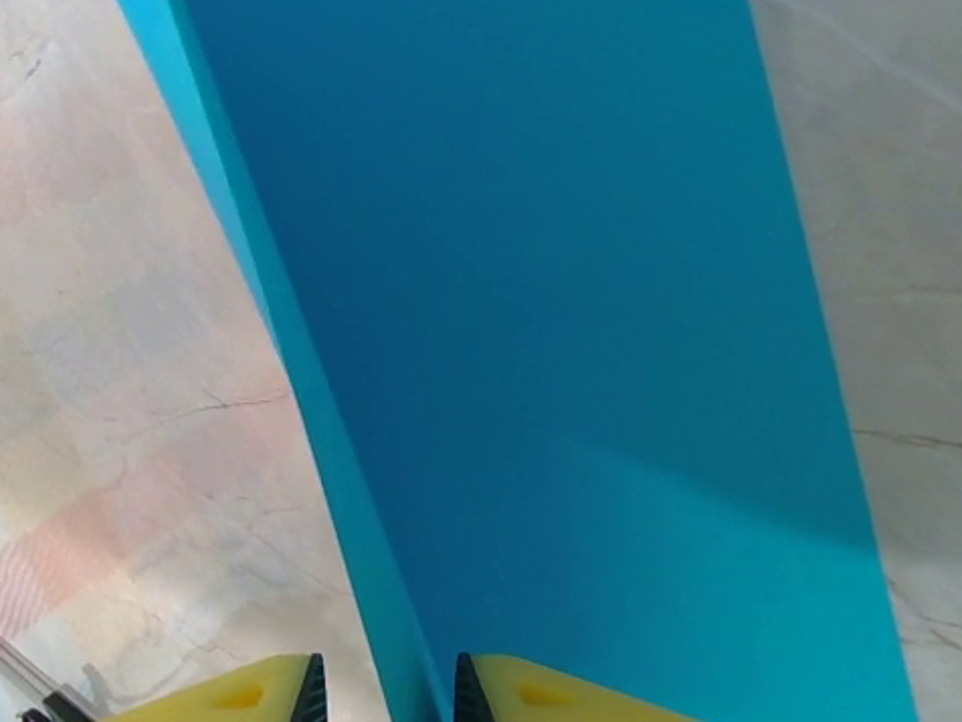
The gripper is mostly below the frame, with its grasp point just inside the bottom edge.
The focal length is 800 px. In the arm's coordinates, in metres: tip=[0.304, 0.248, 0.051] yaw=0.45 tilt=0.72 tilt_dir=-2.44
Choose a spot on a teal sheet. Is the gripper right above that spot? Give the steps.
Teal sheet: pixel (518, 237)
Spot straight below the gripper: (561, 510)
Offset right in the image ~ -0.013 m
Offset up in the image ~ 0.040 m
Image right, in the arm's axes = (cos(yaw), sin(yaw)) = (cos(0.45), sin(0.45)) = (0.900, 0.435)
Image up, in the arm's axes = (-sin(yaw), cos(yaw)) = (-0.435, 0.900)
Move = offset right * image right + offset up * image up = -0.013 * (0.900, 0.435) + 0.040 * (-0.435, 0.900) = (-0.029, 0.030) m
Goal = tip + move = (0.304, 0.248) + (-0.029, 0.030) = (0.275, 0.278) m
Distance to move = sqrt((-0.029)**2 + 0.030**2) = 0.042 m
Lined up (within 0.02 m)? 0.042 >= 0.02, so no
